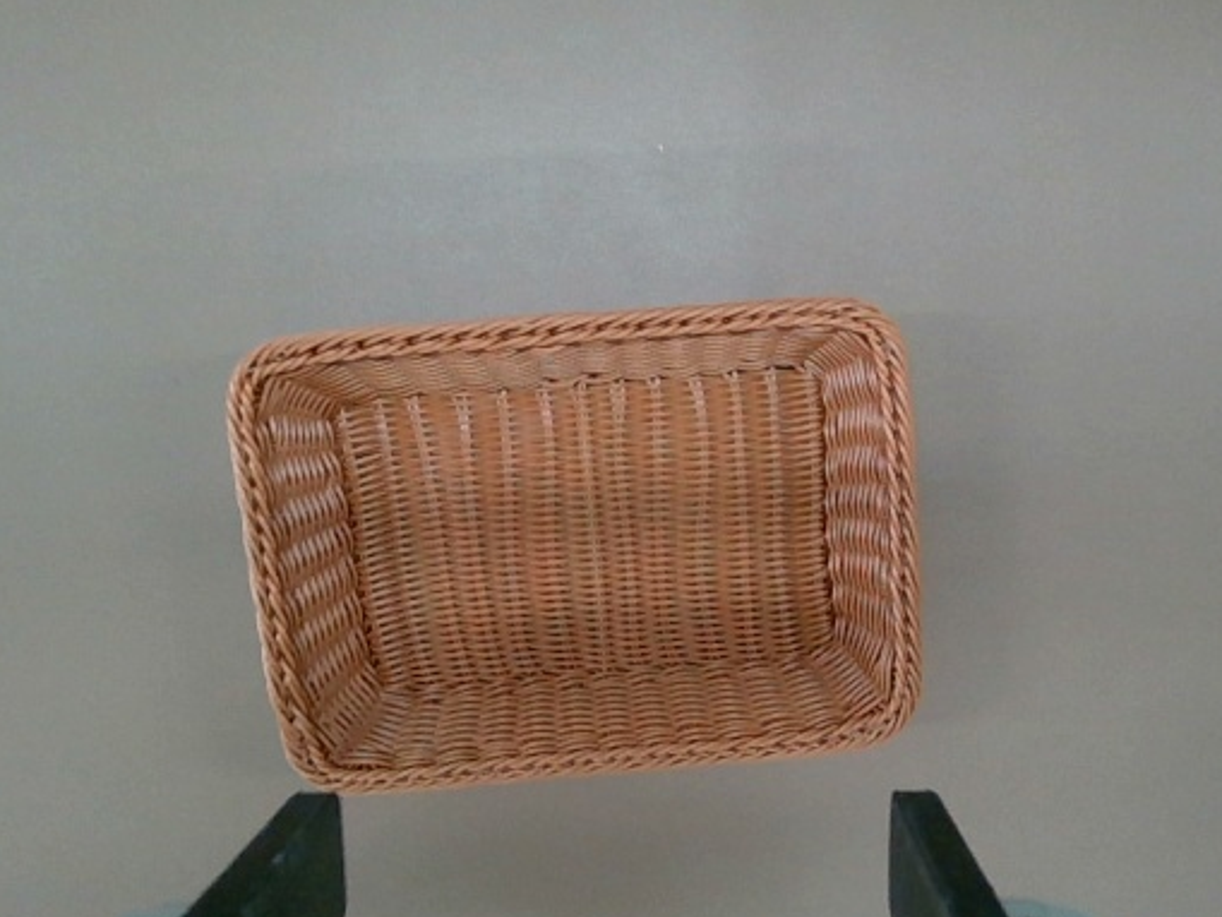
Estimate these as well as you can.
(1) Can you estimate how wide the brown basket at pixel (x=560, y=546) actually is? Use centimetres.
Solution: 24.2
